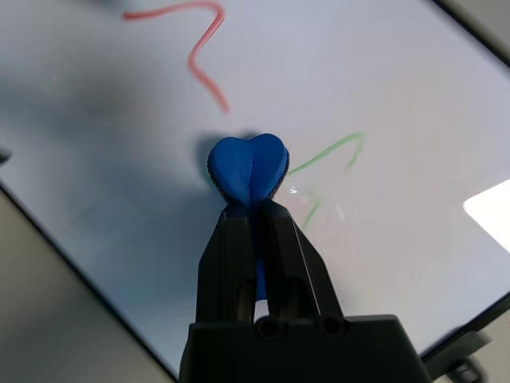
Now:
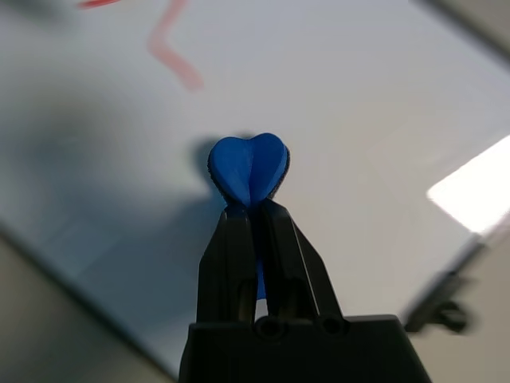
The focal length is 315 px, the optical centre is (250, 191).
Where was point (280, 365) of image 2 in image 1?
on the gripper
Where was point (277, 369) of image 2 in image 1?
on the gripper
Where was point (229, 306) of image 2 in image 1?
on the gripper
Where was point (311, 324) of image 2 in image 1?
on the gripper
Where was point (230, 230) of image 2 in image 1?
on the gripper
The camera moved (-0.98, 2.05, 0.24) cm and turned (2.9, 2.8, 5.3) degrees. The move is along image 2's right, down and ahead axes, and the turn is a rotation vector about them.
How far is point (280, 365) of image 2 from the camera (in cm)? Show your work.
Match in image 1: it moves with the camera, so can't triangulate
Depth by eye ≈ 6.1 cm
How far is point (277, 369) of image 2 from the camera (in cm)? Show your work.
Match in image 1: it moves with the camera, so can't triangulate
Depth by eye ≈ 6.1 cm
